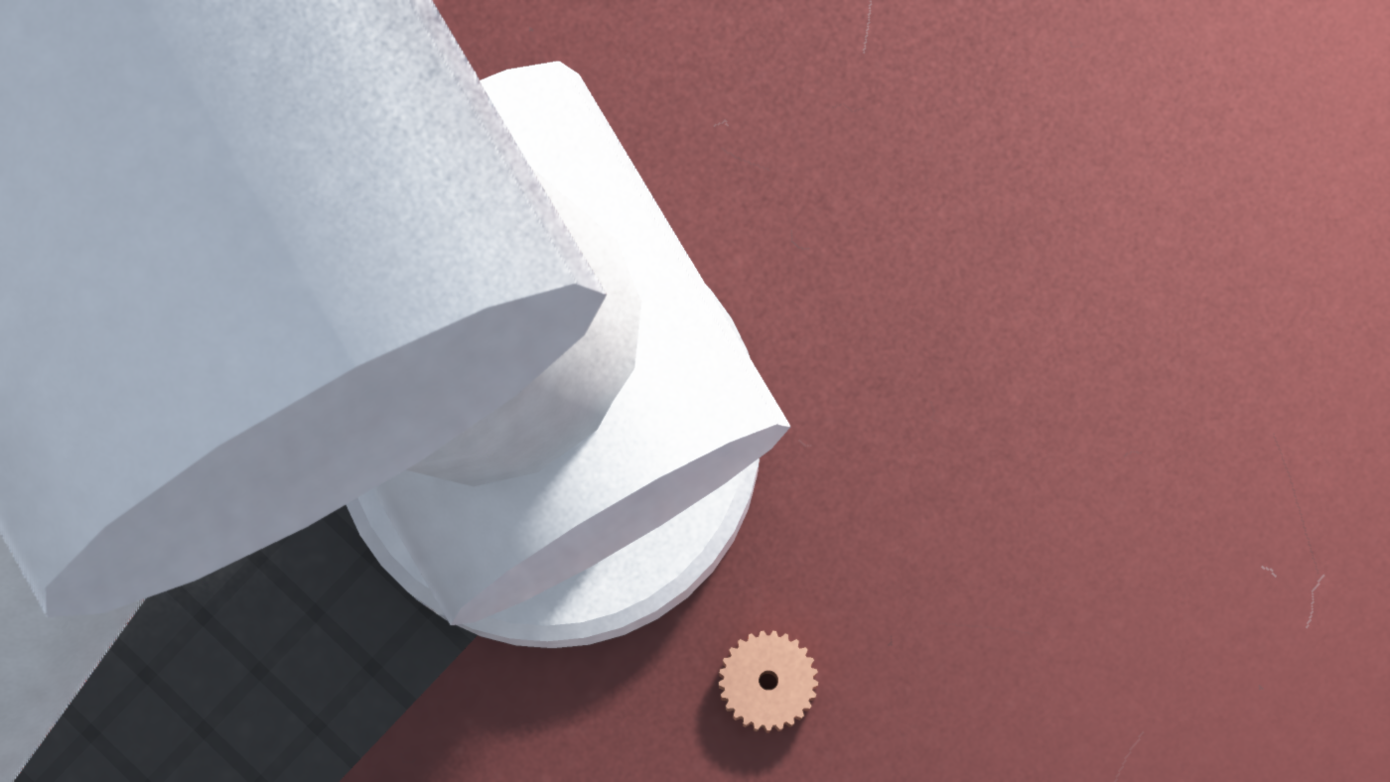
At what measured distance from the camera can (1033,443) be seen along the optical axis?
2.828 feet

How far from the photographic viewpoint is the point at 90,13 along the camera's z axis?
389 millimetres

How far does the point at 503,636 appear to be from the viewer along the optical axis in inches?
32.40

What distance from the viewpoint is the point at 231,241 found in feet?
1.26

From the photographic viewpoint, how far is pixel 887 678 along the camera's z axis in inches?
33.53

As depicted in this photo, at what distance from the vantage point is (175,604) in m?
0.86

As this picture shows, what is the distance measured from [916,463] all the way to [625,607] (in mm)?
101

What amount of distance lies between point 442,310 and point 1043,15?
521 millimetres

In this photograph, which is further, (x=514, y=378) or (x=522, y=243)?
(x=514, y=378)

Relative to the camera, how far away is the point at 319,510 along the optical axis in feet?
1.51

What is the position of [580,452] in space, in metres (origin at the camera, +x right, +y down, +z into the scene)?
(-0.025, 0.013, 0.652)

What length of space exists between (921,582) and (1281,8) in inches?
7.97

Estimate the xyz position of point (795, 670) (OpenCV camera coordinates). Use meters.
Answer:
(0.028, 0.079, 0.836)

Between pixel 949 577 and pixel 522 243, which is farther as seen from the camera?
pixel 949 577

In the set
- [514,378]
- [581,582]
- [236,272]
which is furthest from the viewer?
[581,582]

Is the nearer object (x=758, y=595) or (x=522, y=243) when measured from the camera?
(x=522, y=243)

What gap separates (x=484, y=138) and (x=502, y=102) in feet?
0.86

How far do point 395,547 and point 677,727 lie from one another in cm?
9.8

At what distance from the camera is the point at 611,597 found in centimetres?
82.0

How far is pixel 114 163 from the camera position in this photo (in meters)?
0.39

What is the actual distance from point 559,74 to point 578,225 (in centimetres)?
9.4

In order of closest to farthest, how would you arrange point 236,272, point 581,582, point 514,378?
point 236,272, point 514,378, point 581,582

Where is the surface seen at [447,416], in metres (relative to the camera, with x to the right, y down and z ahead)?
(-0.037, 0.004, 0.448)
